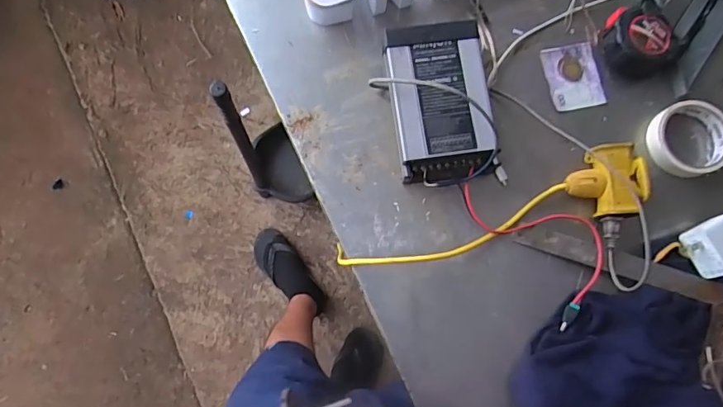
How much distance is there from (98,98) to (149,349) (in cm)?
72.9

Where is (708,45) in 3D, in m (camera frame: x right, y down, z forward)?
(0.450, -0.205, 0.611)

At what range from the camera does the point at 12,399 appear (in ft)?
4.155

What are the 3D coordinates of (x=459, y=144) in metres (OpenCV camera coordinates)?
(0.111, -0.066, 0.533)

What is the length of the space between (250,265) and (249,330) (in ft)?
0.575

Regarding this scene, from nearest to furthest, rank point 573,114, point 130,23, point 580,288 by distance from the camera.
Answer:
point 580,288 → point 573,114 → point 130,23

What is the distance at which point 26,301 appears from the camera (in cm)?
132.5

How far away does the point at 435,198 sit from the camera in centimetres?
56.8

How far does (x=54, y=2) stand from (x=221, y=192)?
2.603 feet

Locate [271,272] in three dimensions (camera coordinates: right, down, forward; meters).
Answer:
(-0.250, 0.191, 1.319)

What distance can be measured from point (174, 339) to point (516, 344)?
3.376 ft

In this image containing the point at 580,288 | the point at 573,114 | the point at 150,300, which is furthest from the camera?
the point at 150,300

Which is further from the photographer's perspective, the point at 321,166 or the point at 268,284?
the point at 268,284

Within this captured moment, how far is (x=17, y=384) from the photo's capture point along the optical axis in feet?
4.191

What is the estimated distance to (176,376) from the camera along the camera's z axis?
126.4 centimetres

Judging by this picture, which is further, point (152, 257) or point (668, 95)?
point (152, 257)

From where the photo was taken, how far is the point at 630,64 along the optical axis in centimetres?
58.0

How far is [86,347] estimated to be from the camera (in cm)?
130.1

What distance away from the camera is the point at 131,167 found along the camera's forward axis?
1351 millimetres

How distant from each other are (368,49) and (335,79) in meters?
0.057

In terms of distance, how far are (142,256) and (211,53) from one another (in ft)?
2.031

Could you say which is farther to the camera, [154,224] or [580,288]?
[154,224]

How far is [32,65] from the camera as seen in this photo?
139.1cm
